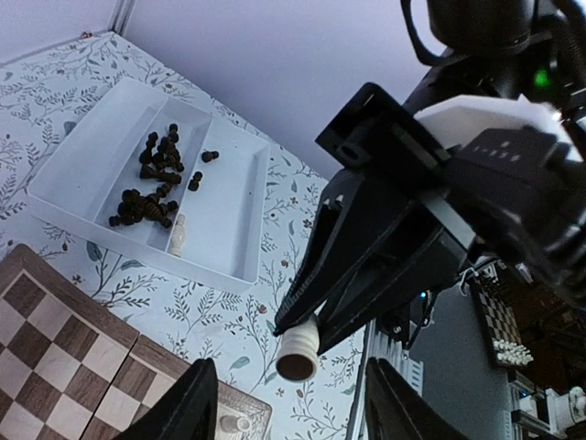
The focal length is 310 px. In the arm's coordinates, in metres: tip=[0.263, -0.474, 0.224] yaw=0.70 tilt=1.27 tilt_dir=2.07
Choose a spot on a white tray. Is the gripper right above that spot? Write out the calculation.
White tray: pixel (76, 192)
Going straight down, the gripper lands at: (291, 373)
Gap right in the picture: about -0.157 m
Gap up in the picture: about 0.196 m
Picture right, in the arm's axes = (cos(yaw), sin(yaw)) = (cos(0.70), sin(0.70)) = (0.765, 0.644)
Picture up, in the arm's axes = (-sin(yaw), cos(yaw)) = (-0.644, 0.765)
Move = gap right * picture right + gap up * picture up = -0.157 * (0.765, 0.644) + 0.196 * (-0.644, 0.765) = (-0.246, 0.049) m
New position = tip + move = (0.263, -0.474) + (-0.246, 0.049) = (0.017, -0.425) m
Distance to move = sqrt((-0.246)^2 + 0.049^2) = 0.251 m
Lined up (within 0.02 m)? 0.251 >= 0.02, so no
